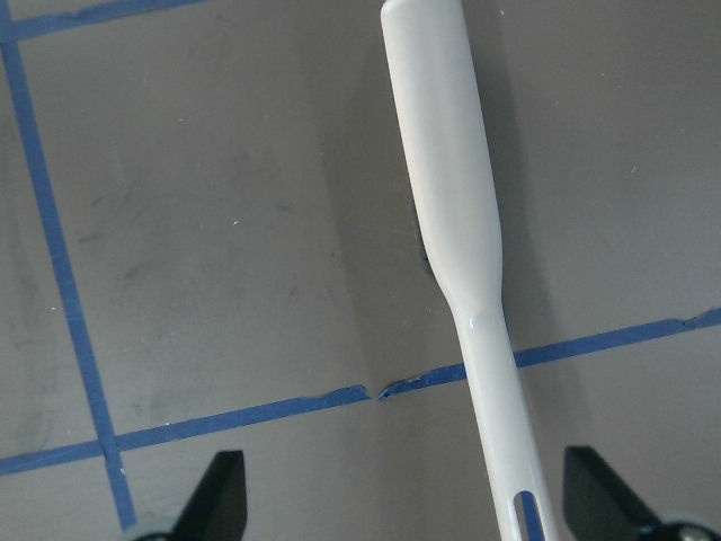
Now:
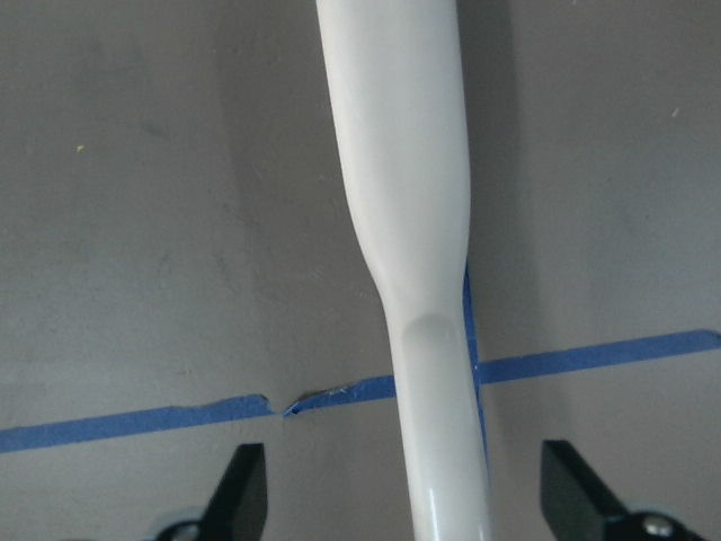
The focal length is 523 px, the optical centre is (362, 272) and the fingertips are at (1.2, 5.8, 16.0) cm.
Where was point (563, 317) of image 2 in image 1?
[570, 316]
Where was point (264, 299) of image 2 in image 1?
[360, 317]
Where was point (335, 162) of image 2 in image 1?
[406, 220]
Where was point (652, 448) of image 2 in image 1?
[646, 409]
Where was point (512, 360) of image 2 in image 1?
[536, 349]
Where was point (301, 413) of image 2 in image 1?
[390, 396]
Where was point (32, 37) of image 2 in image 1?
[203, 153]
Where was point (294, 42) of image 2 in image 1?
[374, 143]
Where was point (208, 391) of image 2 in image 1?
[324, 385]
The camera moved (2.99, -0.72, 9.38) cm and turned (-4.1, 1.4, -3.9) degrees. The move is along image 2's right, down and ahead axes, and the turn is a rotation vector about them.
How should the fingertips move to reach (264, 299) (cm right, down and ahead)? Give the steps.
In image 1: (360, 317)
Lens distortion: small
Corrected for the turn = (360, 317) rotated by (4.1, -1.4, 3.9) degrees = (345, 279)
Shift in x = 345 - 264 = 81 px
Pixels from centre = 345 - 362 = -17 px
Depth = (focal length * move right - pixels from centre * move ahead) / shift = (523 * 2.99 - (-17) * 9.38) / 81 = (1563.77 - (-159.46)) / 81 = 1723.23 / 81 = 21.3 cm
Right of the camera = (x - centre x) * depth / focal length = (264 - 362) * 21.3 / 523 = -4.0 cm
Down from the camera = (y - centre y) * depth / focal length = (299 - 272) * 21.3 / 523 = 1.1 cm
Offset = (right, down, depth) - fingertips = (-4.0, 1.1, 21.3) - (1.2, 5.8, 16.0) = (-5.2, -4.7, 5.3) cm
Between the fingers? no
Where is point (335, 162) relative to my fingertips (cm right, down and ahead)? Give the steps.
In image 1: (406, 220)
Lens distortion: small
Corrected for the turn = (406, 220) rotated by (4.1, -1.4, 3.9) degrees = (398, 185)
Shift in x = 398 - 335 = 63 px
Pixels from centre = 398 - 362 = 36 px
Depth = (focal length * move right - pixels from centre * move ahead) / shift = (523 * 2.99 - 36 * 9.38) / 63 = (1563.77 - 337.68) / 63 = 1226.09 / 63 = 19.5 cm
Right of the camera = (x - centre x) * depth / focal length = (335 - 362) * 19.5 / 523 = -1.0 cm
Down from the camera = (y - centre y) * depth / focal length = (162 - 272) * 19.5 / 523 = -4.1 cm
Offset = (right, down, depth) - fingertips = (-1.0, -4.1, 19.5) - (1.2, 5.8, 16.0) = (-2.2, -9.9, 3.5) cm
Between the fingers? no
